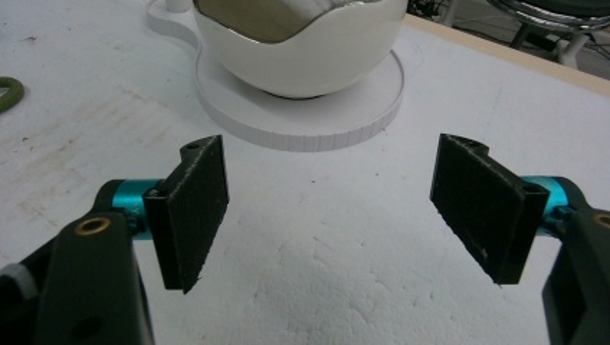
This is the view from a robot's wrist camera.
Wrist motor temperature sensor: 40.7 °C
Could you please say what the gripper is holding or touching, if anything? Nothing; it's open and empty
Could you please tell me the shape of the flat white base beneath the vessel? Round, like a disc
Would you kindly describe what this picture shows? A gripper's two black-padded fingers are open above a worn white surface, with a white bowl-like vessel on a round white base just beyond them.
How much is the distance from the bowl near <302, 58> to the spot at <85, 58> in cm? A rough figure will do. 21 centimetres.
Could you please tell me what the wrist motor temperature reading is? 40.7 °C
Tell me the distance from the viewpoint to the spot at <167, 200>. [cm] A rough figure will do. 7 centimetres.
Am I right that the spot at <85, 58> is closer to the camera than the bowl near <302, 58>, or not? Reply YES or NO. NO.
